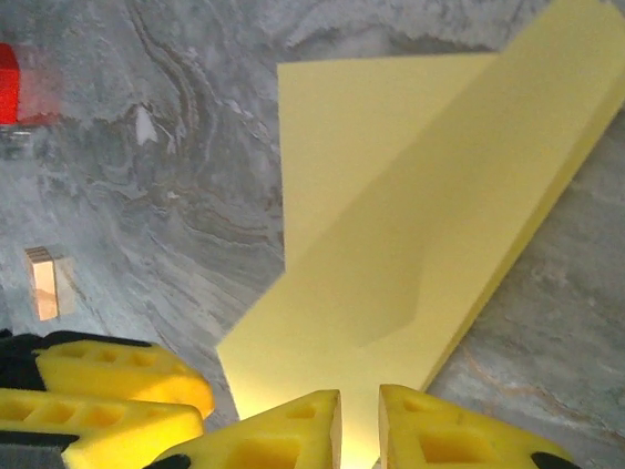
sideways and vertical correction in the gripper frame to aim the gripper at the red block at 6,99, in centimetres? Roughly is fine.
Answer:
Go 28 centimetres left and 3 centimetres up.
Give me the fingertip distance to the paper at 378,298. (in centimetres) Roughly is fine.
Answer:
Around 4 centimetres to the paper at 378,298.
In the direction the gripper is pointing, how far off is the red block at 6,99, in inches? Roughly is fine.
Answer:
11 inches forward.
